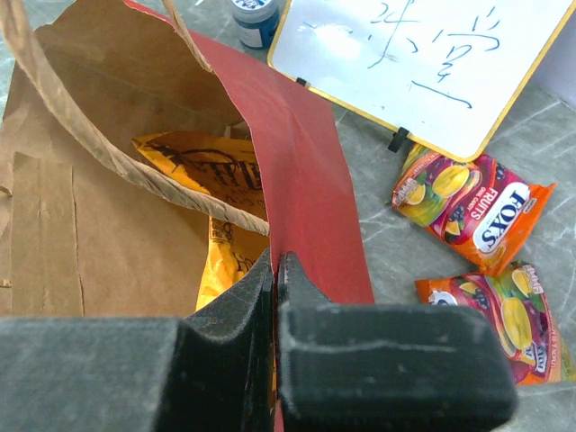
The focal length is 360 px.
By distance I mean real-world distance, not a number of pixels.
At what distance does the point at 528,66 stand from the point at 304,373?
0.472 meters

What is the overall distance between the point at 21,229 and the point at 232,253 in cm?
15.1

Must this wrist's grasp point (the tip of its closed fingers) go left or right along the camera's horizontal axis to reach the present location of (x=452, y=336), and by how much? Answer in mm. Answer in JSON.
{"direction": "right", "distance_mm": 18}

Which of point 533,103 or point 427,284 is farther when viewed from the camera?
point 533,103

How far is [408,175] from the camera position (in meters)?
0.437

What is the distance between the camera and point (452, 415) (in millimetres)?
29

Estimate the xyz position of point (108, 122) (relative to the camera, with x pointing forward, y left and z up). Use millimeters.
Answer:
(313, 166, 81)

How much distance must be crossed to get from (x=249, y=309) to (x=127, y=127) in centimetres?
29.8

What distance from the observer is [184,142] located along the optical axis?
1.116 feet

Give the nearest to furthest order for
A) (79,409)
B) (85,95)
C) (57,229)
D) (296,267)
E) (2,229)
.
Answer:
(79,409)
(296,267)
(2,229)
(57,229)
(85,95)

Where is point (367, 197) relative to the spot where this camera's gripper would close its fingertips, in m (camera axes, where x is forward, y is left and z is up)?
(0.301, -0.096, 0.037)

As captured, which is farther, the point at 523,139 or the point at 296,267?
the point at 523,139

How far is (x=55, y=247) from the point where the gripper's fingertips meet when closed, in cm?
21.0

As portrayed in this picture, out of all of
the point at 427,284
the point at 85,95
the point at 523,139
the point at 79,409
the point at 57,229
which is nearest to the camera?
the point at 79,409

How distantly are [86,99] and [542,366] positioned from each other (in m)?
0.505

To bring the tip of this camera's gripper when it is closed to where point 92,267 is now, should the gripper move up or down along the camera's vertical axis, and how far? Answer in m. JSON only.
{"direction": "down", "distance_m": 0.026}

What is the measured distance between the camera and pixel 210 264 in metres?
0.270

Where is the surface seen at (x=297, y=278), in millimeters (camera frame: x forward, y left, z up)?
(107, -1, -20)

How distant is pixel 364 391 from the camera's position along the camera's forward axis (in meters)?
0.029

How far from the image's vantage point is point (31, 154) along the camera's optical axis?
27.2cm

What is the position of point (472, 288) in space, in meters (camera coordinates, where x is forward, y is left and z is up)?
(0.390, -0.197, -0.083)

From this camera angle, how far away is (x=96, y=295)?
274 mm

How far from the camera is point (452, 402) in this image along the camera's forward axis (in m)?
0.029

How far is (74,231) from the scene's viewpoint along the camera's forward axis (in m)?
0.273

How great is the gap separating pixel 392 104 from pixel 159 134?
0.277 metres

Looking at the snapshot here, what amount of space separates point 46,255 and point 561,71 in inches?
23.84

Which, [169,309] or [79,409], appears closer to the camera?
[79,409]
